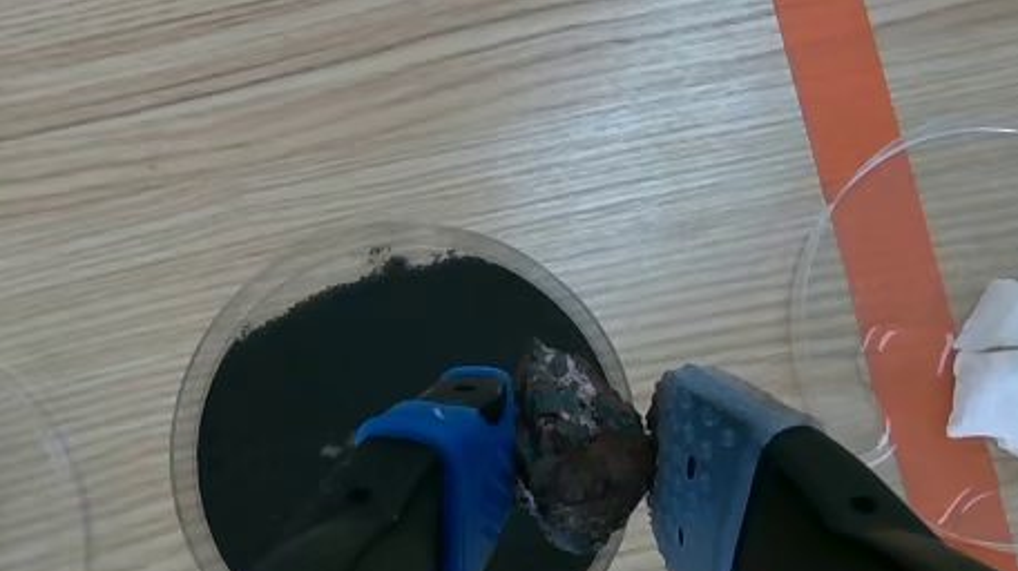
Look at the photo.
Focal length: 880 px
What is the distance between the camera and the dark reddish-brown mineral? Answer in a sentence. -> The dark reddish-brown mineral sits 139 millimetres from the camera.
Hey, how wide's the dark reddish-brown mineral? Answer in a sentence. -> From the image, the width of the dark reddish-brown mineral is estimated at 22 millimetres.
In the real world, how long is the dark reddish-brown mineral? Answer in a sentence. -> The length of the dark reddish-brown mineral is about 33 millimetres.
